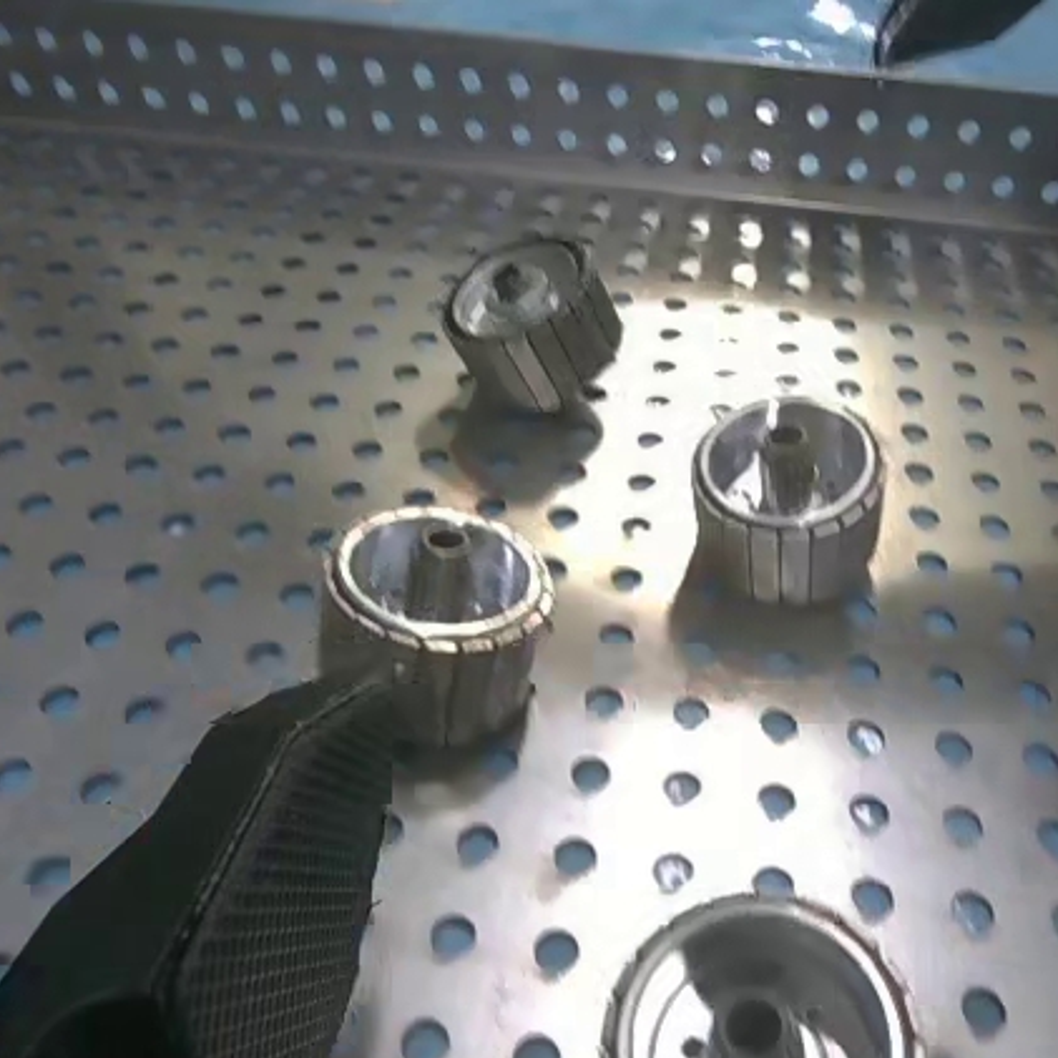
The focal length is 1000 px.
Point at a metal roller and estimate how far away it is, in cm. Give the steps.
Position in the image: (529, 320)
Opposite edges: (500, 248), (567, 403)
Apparent size = √((567 - 500)² + (403 - 248)²) = 169 px
Physical size ≈ 3.8 cm
Depth = focal length · physical size / apparent size = 1000 · 3.8 / 169 = 22.5 cm
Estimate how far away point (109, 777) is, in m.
0.154
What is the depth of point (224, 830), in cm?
6.8
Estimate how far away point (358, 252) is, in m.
0.266
